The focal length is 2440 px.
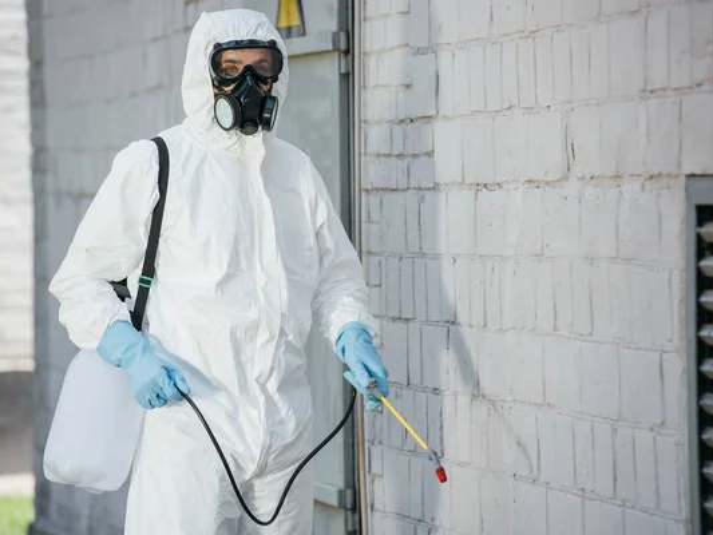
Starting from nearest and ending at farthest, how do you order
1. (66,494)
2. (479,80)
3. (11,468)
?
(479,80)
(66,494)
(11,468)

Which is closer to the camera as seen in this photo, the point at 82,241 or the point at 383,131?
the point at 82,241

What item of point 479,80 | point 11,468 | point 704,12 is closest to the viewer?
point 704,12

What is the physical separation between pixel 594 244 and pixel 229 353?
1021 mm

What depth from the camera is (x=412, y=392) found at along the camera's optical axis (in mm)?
7748

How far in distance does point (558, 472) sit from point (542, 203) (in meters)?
0.74

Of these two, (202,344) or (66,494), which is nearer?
(202,344)

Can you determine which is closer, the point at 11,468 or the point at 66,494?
the point at 66,494

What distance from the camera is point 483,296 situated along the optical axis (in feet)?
23.5

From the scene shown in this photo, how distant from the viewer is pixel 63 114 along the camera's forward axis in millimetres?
12059

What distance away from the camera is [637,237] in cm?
617

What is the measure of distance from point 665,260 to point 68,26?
20.9 ft

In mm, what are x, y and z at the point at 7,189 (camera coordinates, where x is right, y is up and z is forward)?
(-2561, 574, 17892)

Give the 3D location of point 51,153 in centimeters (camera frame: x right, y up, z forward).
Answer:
(-154, 58, 1232)

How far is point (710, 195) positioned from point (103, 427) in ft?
5.72

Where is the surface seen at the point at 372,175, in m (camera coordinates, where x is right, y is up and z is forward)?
(0.05, 0.30, 7.97)

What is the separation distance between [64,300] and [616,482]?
1507 millimetres

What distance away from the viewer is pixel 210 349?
616cm

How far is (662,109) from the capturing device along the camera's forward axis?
5977 millimetres

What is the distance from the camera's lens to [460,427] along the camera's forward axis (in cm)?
739

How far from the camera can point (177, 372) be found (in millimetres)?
6034

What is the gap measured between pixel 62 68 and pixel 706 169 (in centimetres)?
677

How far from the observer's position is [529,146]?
6.78 metres
